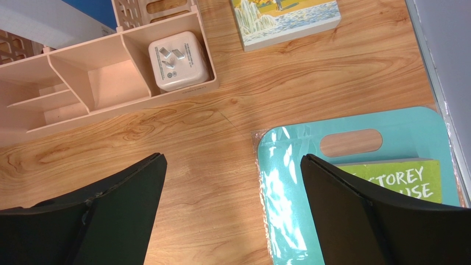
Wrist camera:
If the white cube-shaped plug adapter is pushed straight away from the green book, which way does the white cube-shaped plug adapter slide in the image, right or left? Answer: left
Would sliding the white cube-shaped plug adapter rightward in the image start closing the horizontal gap to the green book? Answer: yes
Ranking the objects by how close they appear to the image's bottom edge, closest first, does the green book rank above the white cube-shaped plug adapter? Answer: yes
If the picture were flipped upside down, would the white cube-shaped plug adapter be above the green book? Answer: no
